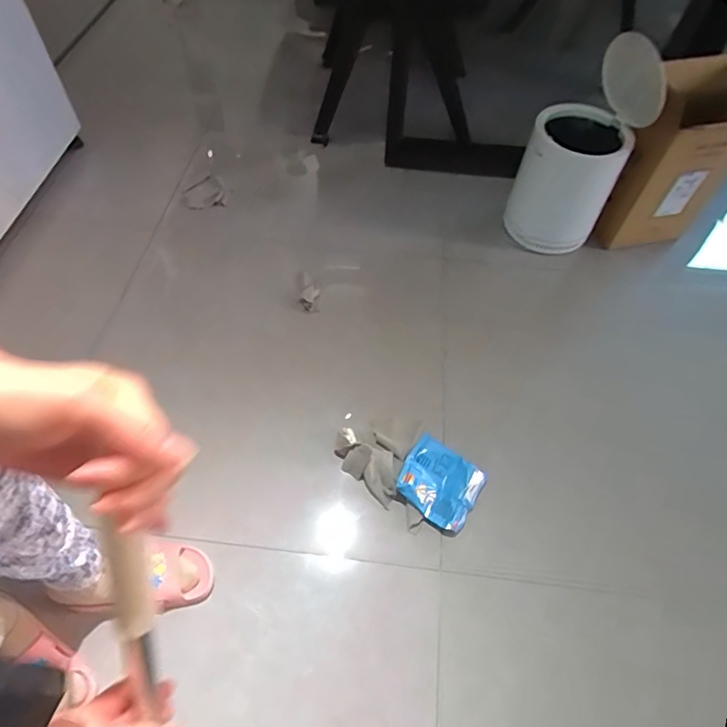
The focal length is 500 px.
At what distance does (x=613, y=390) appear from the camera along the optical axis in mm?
1467

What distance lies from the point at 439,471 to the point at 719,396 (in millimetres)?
875

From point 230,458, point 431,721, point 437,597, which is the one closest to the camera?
point 431,721

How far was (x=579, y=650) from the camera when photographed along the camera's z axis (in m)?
0.843

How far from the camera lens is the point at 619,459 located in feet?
4.783

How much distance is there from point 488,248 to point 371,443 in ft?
2.261

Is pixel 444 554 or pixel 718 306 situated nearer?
pixel 444 554

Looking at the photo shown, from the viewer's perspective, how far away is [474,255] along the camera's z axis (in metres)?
1.415

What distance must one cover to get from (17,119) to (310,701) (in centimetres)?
154.5

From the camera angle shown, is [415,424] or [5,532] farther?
[415,424]

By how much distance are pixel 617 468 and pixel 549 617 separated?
0.732 meters

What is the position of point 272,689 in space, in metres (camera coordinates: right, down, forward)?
(-0.146, 0.526, 0.812)

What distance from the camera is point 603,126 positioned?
3.985 feet

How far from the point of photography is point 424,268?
153.1cm

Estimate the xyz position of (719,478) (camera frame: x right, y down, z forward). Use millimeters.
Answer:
(952, 309, 1346)

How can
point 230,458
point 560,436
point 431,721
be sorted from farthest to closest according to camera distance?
point 560,436
point 230,458
point 431,721

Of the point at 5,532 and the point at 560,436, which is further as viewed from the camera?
the point at 560,436

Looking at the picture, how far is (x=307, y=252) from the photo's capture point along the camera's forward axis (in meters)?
1.792

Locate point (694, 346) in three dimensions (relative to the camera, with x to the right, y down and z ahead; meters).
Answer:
(0.890, -0.047, 1.352)

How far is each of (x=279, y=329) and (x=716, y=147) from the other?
42.30 inches

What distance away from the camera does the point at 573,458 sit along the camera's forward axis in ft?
4.994

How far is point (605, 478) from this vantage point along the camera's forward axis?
1.475 metres

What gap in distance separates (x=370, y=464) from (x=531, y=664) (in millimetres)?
426
